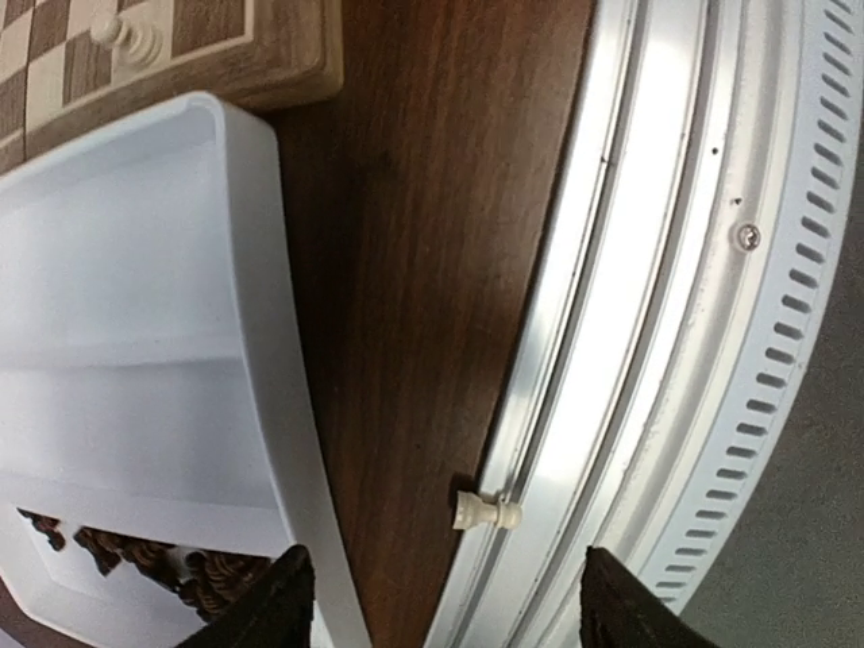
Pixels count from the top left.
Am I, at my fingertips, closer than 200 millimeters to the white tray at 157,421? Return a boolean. True
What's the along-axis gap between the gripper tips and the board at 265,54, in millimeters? 81 millimeters.
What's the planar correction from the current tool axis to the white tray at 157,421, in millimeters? Left 133 millimeters, down 22 millimeters.
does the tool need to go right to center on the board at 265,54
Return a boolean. False
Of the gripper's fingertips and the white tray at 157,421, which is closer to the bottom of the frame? The gripper's fingertips.
